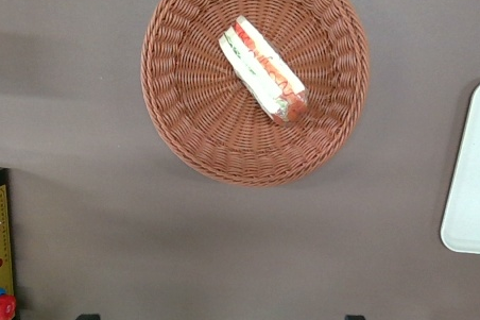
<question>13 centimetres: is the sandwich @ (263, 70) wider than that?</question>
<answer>No.</answer>
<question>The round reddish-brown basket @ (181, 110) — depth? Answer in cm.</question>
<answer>That's 58.3 centimetres.</answer>
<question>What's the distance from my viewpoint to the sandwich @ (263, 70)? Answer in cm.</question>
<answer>Close to 49.1 centimetres.</answer>
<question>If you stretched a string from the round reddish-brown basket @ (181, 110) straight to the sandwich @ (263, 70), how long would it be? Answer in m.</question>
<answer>About 0.151 metres, straight-line.</answer>
